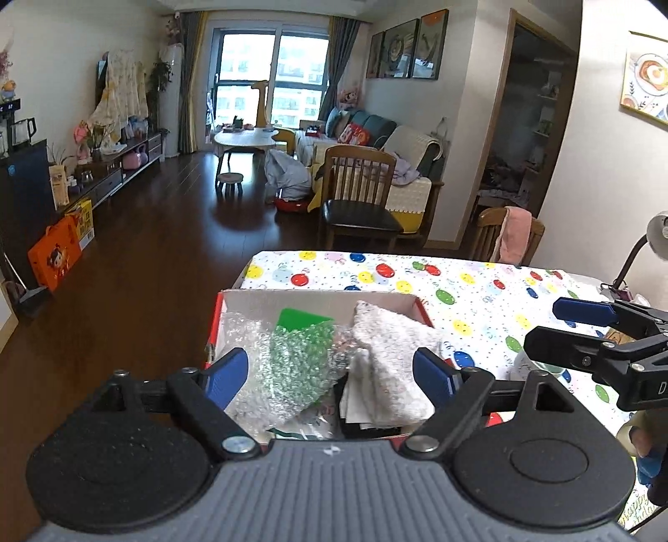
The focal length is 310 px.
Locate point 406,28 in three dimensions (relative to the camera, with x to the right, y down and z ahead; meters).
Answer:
(0.772, -2.543, 2.347)

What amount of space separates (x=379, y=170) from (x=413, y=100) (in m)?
1.241

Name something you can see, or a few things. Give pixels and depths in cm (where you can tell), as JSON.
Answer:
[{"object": "pink towel", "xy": [516, 234], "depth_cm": 121.3}, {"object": "desk lamp", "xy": [654, 238]}, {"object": "white fluffy towel", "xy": [393, 359]}, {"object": "red-edged cardboard box", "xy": [317, 296], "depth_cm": 41.2}, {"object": "wooden chair", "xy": [359, 192], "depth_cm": 191.8}, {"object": "balloon-print table", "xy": [480, 292], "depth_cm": 66.0}]

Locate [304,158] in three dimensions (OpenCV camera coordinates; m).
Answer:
(-0.278, -1.280, 3.144)

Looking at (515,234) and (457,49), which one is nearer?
(515,234)

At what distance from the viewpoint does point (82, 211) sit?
166.9 cm

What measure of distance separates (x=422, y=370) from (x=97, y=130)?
3325 mm

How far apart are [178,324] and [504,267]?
4.542ft

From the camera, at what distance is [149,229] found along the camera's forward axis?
2.101 meters

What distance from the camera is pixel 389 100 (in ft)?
9.849

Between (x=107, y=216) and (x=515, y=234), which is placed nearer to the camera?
(x=515, y=234)

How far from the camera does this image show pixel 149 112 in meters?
3.113

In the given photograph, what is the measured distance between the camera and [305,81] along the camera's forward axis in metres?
4.062

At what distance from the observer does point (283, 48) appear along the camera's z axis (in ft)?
12.144

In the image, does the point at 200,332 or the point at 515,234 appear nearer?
the point at 515,234

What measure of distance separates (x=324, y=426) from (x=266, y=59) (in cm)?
497.8

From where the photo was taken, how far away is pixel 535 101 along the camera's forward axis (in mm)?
2523

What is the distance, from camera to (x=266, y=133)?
3.416 m
